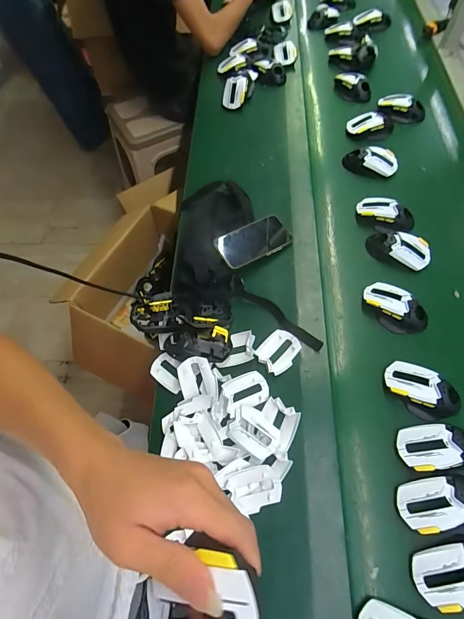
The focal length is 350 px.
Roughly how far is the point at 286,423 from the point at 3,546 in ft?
1.26

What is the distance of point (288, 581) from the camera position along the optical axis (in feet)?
1.47

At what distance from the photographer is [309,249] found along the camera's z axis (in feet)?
2.37

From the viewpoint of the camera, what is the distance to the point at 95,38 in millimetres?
1344

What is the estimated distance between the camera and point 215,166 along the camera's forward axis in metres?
0.90

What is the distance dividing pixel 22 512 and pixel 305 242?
63.3cm

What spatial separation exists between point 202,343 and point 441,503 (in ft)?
1.35

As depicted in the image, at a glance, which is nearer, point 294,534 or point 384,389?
point 294,534

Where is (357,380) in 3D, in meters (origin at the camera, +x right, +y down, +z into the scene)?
(0.215, 0.121, 0.590)

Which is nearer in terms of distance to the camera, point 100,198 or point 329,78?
point 329,78

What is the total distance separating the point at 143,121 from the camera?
51.48 inches

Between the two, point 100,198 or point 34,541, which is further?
point 100,198

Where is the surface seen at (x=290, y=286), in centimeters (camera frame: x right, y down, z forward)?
(11.5, -4.5, 68.1)

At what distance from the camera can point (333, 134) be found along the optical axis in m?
0.87

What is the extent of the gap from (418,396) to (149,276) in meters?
0.78

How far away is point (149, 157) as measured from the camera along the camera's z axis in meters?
1.34

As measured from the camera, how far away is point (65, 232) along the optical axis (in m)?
1.68

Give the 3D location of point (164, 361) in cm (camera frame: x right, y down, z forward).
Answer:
(-12.2, 9.5, 62.6)

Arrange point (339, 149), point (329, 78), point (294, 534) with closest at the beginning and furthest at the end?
point (294, 534)
point (339, 149)
point (329, 78)

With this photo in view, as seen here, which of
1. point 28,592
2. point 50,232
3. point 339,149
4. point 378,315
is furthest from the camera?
point 50,232

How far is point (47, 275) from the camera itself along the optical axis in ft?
5.16

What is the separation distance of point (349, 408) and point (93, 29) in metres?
1.59

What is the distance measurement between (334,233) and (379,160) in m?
0.20
